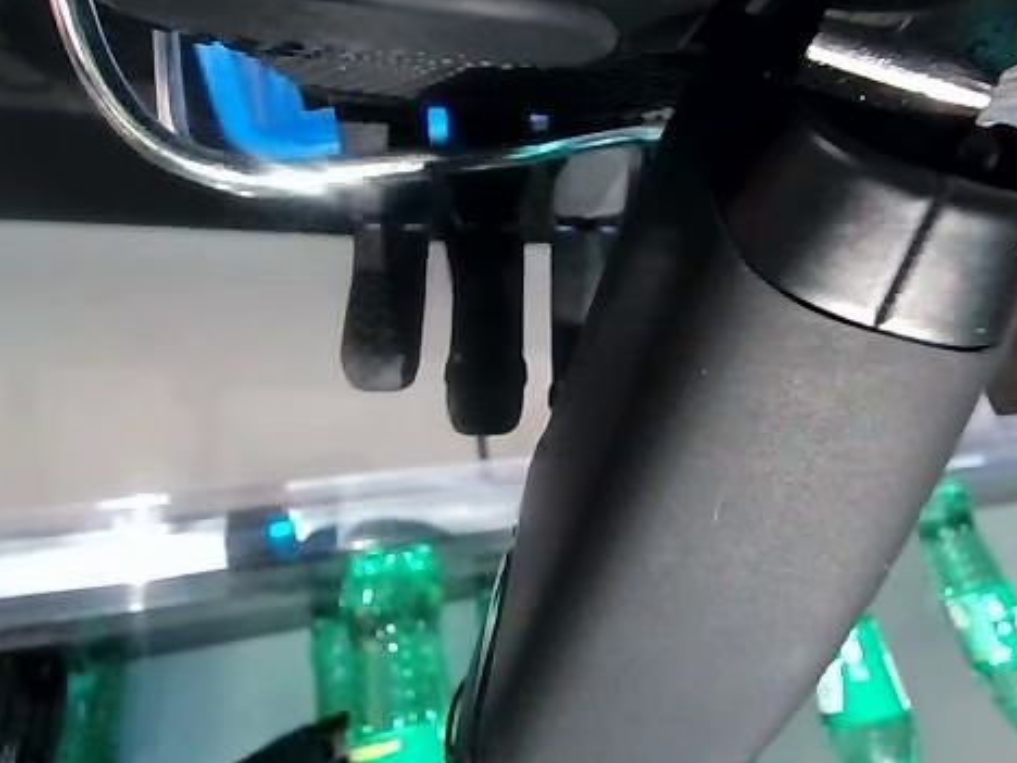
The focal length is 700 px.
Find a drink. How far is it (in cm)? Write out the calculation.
Position in the image: (863, 701)
Edges: (829, 738), (908, 708)
Span in pixels = √((908 − 829)² + (738 − 708)²) = 85 px
Physical span ≈ 5.5 cm
Distance = focal length × physical span / span in pixels = 700 × 5.5 / 85 = 45.3 cm
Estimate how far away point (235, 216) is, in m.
0.672
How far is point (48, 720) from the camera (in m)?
0.425
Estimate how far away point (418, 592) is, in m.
0.406
